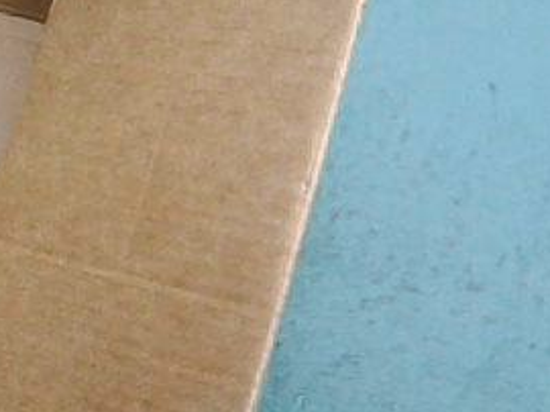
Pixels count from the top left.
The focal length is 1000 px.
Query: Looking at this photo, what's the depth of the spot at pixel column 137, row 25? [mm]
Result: About 247 mm from the camera.
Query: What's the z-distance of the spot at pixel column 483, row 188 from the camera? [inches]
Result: 13.8 in, roughly.
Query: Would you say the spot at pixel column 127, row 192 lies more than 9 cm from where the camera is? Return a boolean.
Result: True
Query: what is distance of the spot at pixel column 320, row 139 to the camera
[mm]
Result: The camera is 212 mm from the spot at pixel column 320, row 139.
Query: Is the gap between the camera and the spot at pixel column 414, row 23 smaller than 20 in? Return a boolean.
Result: True
